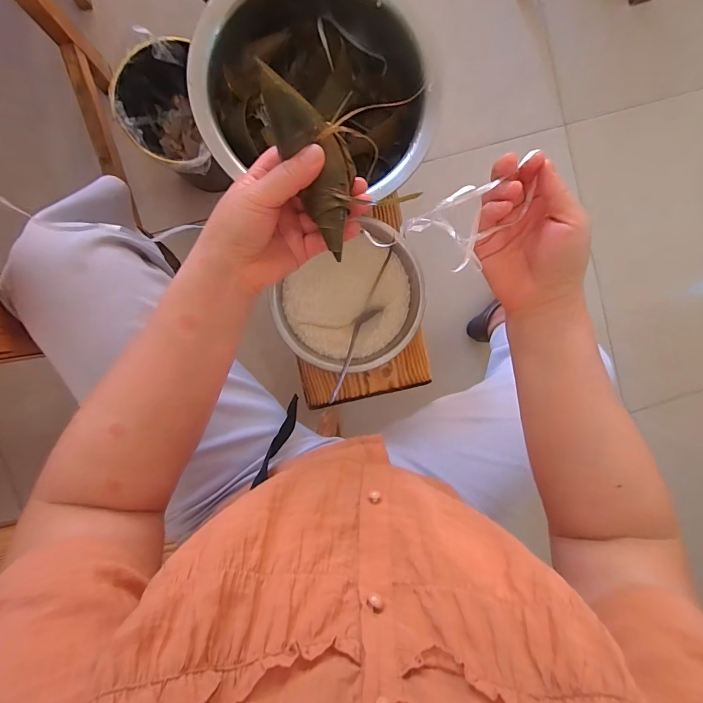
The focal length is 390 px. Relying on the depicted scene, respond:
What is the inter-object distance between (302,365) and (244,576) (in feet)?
1.203

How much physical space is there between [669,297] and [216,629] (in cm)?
203.5

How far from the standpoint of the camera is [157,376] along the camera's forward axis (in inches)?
10.43

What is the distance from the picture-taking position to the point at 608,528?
0.959ft

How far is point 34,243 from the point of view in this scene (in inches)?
13.83

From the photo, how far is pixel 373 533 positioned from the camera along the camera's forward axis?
0.953 ft

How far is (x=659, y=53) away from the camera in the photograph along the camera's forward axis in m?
1.112

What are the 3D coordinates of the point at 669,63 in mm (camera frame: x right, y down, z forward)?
(933, -846, 1132)

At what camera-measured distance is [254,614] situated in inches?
8.47

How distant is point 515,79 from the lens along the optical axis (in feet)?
3.261

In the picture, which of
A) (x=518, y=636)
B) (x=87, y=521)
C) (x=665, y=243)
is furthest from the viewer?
(x=665, y=243)

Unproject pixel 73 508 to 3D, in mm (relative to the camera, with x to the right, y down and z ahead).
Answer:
(-180, 102, 250)

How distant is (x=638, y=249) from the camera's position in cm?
161.7

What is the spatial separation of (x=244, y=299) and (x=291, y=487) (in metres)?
0.147

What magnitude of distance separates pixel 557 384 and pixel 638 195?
65.80 inches

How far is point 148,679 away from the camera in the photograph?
0.164 meters

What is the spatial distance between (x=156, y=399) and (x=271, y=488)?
102 millimetres

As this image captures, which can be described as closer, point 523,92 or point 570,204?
point 570,204

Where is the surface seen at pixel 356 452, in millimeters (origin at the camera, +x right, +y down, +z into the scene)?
(5, 105, 401)

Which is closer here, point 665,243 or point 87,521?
point 87,521

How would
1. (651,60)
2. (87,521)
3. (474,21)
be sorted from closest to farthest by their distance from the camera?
(87,521), (474,21), (651,60)

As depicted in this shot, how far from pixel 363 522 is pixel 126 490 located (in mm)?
170

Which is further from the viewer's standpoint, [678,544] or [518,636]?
[678,544]
